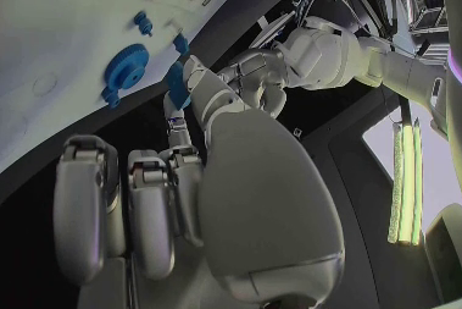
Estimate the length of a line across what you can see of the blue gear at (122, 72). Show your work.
True span ≈ 5.8 cm
Edges: (108, 87), (146, 49)
Span in the image = sqrt((146 - 108)^2 + (87 - 49)^2) = 54 px
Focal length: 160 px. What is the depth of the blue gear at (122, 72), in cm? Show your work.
Distance = focal length * true span / span in the image = 160 * 5.8 / 54 = 17.2 cm
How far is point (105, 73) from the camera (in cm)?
15.9
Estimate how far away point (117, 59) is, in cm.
15.3
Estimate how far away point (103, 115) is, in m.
0.26
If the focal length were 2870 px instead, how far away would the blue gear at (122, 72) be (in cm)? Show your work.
Distance = focal length * true span / span in the image = 2870 * 5.8 / 54 = 308.3 cm
